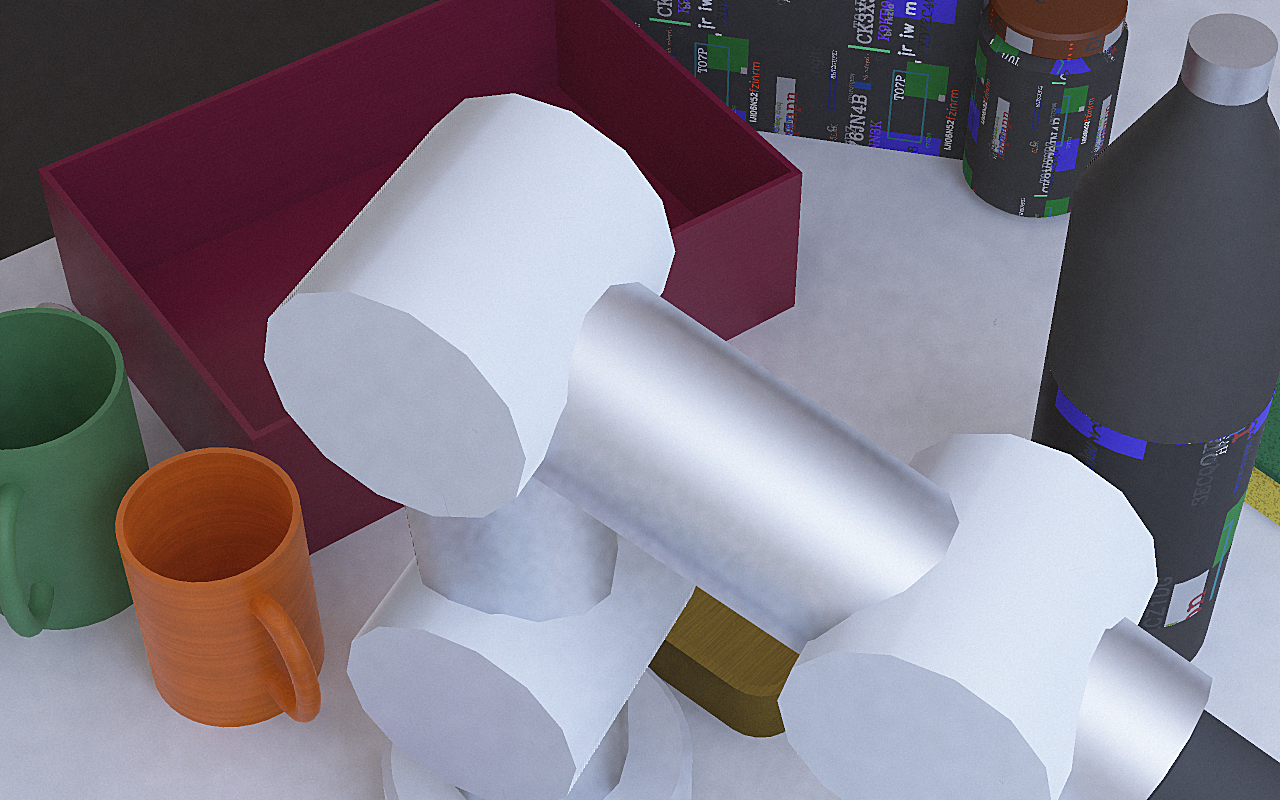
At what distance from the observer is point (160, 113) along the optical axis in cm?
163.2

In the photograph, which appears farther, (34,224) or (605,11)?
(34,224)

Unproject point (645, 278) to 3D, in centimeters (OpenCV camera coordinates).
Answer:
(0.2, -3.9, 76.6)

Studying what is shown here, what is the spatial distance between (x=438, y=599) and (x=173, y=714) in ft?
0.719

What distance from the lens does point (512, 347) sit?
2.331 feet

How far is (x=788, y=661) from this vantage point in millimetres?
1007

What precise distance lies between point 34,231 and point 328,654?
71.5cm

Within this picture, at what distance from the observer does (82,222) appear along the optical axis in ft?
3.520

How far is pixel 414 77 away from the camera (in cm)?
120.0

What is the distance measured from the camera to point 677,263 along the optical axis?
1079mm

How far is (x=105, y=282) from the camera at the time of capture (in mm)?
1082

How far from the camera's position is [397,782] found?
929mm

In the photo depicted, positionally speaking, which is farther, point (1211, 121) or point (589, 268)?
point (1211, 121)

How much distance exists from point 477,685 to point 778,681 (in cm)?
21.1

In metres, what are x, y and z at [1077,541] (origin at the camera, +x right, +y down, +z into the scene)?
(0.141, 0.046, 0.763)

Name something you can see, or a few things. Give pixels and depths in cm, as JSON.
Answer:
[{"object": "mug", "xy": [64, 473], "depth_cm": 95.7}]

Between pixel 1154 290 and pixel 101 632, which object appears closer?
pixel 1154 290

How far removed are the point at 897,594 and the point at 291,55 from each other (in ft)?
3.368
